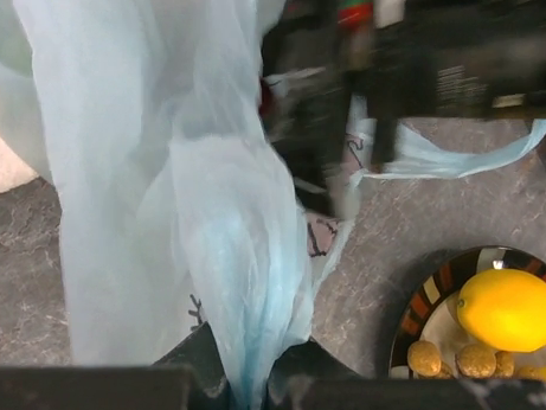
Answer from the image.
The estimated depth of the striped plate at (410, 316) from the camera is 37.3 cm.
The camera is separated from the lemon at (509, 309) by 35.5 cm.
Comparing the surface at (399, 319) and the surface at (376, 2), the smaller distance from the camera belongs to the surface at (376, 2).
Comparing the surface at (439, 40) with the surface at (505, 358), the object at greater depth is the surface at (505, 358).
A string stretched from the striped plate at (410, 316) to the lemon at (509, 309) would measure 7.3 cm.
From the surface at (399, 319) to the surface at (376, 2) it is 29.2 cm.
